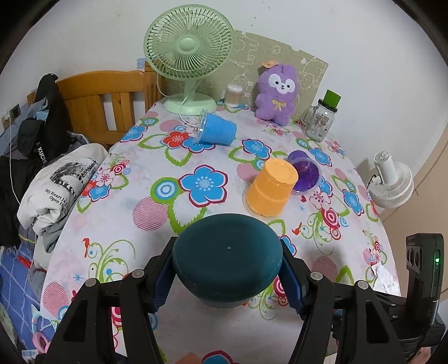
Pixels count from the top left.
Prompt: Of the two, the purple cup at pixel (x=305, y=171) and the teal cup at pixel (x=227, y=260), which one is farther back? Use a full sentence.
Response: Comparing the teal cup at pixel (x=227, y=260) and the purple cup at pixel (x=305, y=171), the more distant object is the purple cup.

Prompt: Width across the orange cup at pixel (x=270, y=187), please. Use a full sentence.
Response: Edge to edge, the orange cup at pixel (x=270, y=187) spans 6.0 centimeters.

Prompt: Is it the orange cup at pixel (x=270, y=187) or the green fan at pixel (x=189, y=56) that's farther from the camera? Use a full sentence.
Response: Of the orange cup at pixel (x=270, y=187) and the green fan at pixel (x=189, y=56), the more distant from the viewpoint is the green fan.

